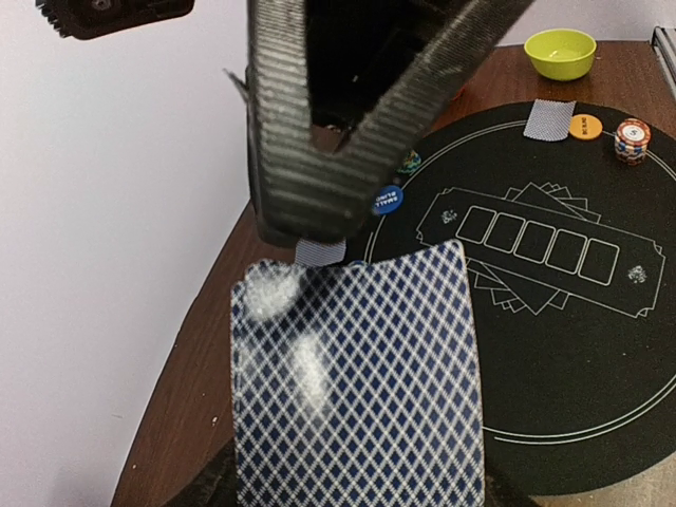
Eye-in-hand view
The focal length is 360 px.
> Please tell me the depth of point (444, 399) as seen from the camera.
A. 7cm
B. 5cm
C. 3cm
D. 10cm
A
> what is distance of point (146, 465) to the camera
A. 64cm
B. 29cm
C. 94cm
D. 43cm
D
> Point (94, 115) is how far from the camera?
A. 19cm
B. 41cm
B
> Point (650, 190) — depth?
A. 28cm
B. 9cm
C. 16cm
D. 5cm
A
> Give the depth of point (167, 32) relative to the camera.
A. 24cm
B. 47cm
B
> Give the depth of point (400, 465) relative to the camera.
A. 6cm
B. 2cm
C. 4cm
D. 1cm
A
> How far from the camera would you say point (305, 97) is?
A. 5cm
B. 20cm
C. 8cm
D. 13cm
A
> distance point (444, 399) and point (94, 115)
A. 58cm
B. 107cm
A
